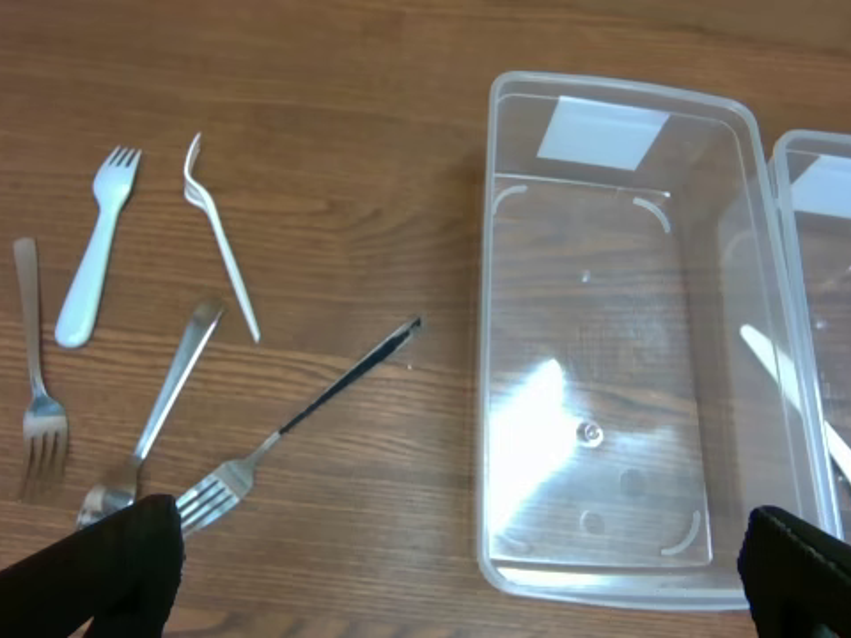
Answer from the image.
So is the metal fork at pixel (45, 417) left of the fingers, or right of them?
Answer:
Left.
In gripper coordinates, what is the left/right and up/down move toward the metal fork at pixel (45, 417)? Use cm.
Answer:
25.9 centimeters left; 13.7 centimeters down.
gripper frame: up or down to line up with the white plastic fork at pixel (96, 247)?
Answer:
Down.
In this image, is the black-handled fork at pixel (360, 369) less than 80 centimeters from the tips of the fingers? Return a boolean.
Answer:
True
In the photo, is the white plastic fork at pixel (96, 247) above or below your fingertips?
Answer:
Above.
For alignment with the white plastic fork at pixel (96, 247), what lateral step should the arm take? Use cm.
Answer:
25.5 centimeters left.
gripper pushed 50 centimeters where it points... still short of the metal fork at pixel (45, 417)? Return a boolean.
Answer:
False
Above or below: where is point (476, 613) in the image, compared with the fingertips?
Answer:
Below.
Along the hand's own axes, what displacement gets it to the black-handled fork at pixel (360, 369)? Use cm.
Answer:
7.1 centimeters left; 13.0 centimeters down; 26.7 centimeters forward.
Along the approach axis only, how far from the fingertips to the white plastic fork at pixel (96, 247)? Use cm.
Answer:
30.6 centimeters.
